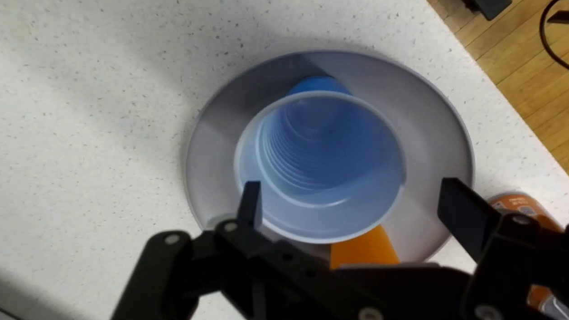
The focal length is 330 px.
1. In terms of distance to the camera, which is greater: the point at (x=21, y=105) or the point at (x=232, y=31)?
the point at (x=21, y=105)
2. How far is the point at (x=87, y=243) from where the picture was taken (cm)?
roughly 39.2 centimeters
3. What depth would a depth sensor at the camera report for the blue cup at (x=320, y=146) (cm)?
roughly 27.6 centimeters
